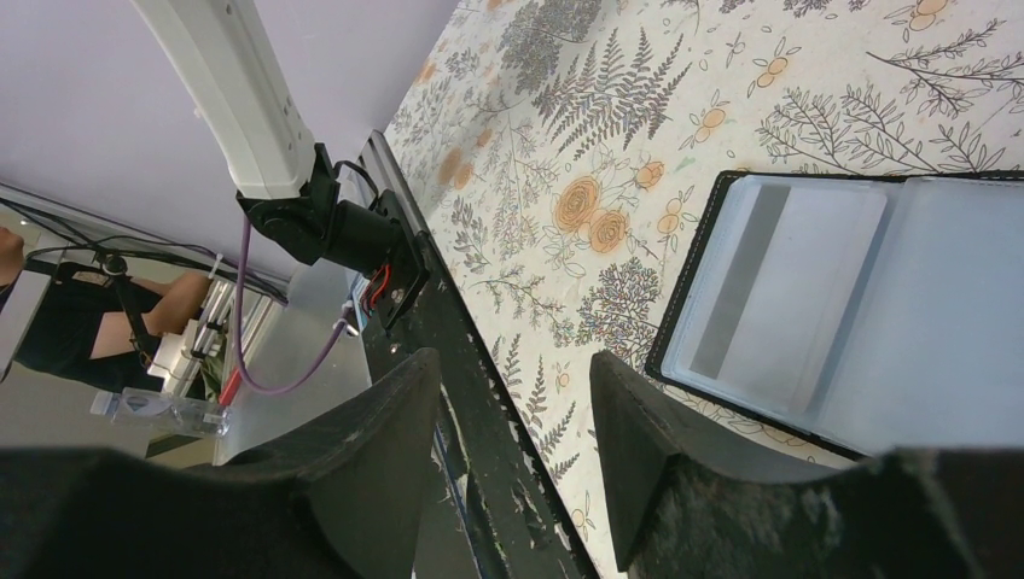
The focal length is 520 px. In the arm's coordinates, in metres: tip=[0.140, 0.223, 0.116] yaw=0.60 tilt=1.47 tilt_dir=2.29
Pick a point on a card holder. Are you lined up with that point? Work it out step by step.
Card holder: pixel (941, 314)
Going straight down, the gripper lands at: (728, 432)
Gap right in the picture ≈ 0.083 m
Gap up in the picture ≈ 0.017 m
Picture right, in the arm's axes = (cos(yaw), sin(yaw)) = (cos(0.60), sin(0.60)) = (0.825, 0.565)
Picture up, in the arm's axes = (-sin(yaw), cos(yaw)) = (-0.565, 0.825)
Move = gap right * picture right + gap up * picture up = 0.083 * (0.825, 0.565) + 0.017 * (-0.565, 0.825) = (0.059, 0.061) m
New position = tip + move = (0.140, 0.223) + (0.059, 0.061) = (0.199, 0.284) m
Length of the move = sqrt(0.059^2 + 0.061^2) = 0.085 m
Lined up (within 0.02 m)? 0.085 >= 0.02, so no
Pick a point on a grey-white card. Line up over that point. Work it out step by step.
Grey-white card: pixel (779, 284)
Going straight down, the gripper lands at: (728, 432)
Gap right in the picture ≈ 0.039 m
Gap up in the picture ≈ 0.048 m
Picture right, in the arm's axes = (cos(yaw), sin(yaw)) = (cos(0.60), sin(0.60)) = (0.825, 0.565)
Picture up, in the arm's axes = (-sin(yaw), cos(yaw)) = (-0.565, 0.825)
Move = gap right * picture right + gap up * picture up = 0.039 * (0.825, 0.565) + 0.048 * (-0.565, 0.825) = (0.005, 0.062) m
New position = tip + move = (0.140, 0.223) + (0.005, 0.062) = (0.145, 0.285) m
Length of the move = sqrt(0.005^2 + 0.062^2) = 0.062 m
Lined up already (within 0.02 m)? 0.062 >= 0.02, so no
